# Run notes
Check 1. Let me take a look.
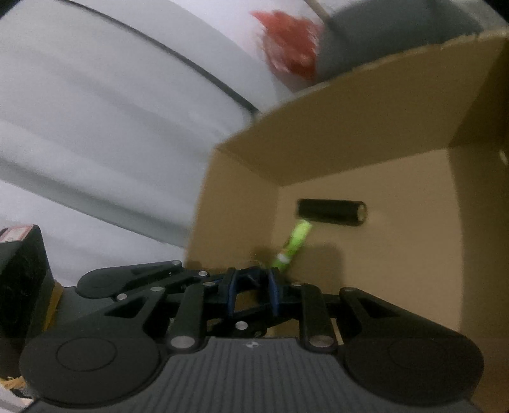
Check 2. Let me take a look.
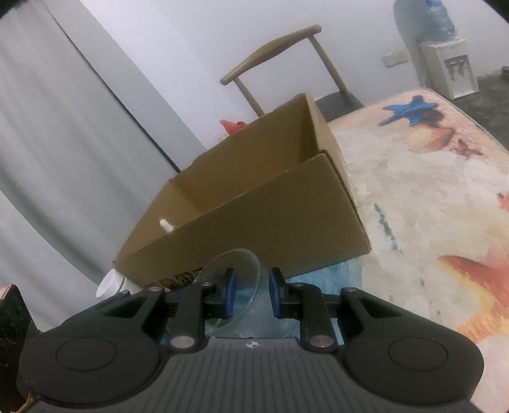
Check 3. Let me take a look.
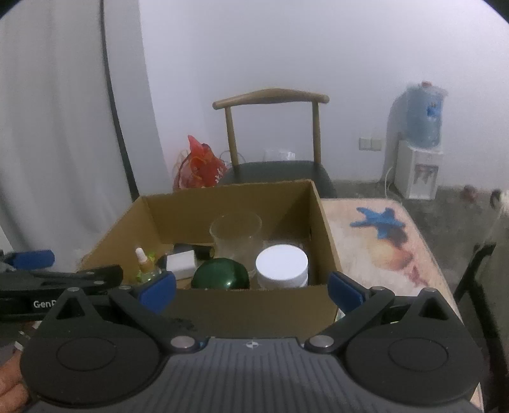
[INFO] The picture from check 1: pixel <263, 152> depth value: 24.6cm
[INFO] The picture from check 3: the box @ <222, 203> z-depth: 38.8cm
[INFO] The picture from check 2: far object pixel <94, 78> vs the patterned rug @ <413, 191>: pixel <94, 78>
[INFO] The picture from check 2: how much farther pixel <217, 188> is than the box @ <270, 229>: 23.6cm
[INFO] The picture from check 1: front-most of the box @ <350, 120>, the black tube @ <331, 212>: the box
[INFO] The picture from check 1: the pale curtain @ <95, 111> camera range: 77.3cm
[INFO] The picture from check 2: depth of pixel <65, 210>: 80.2cm
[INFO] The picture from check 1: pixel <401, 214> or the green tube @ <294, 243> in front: pixel <401, 214>
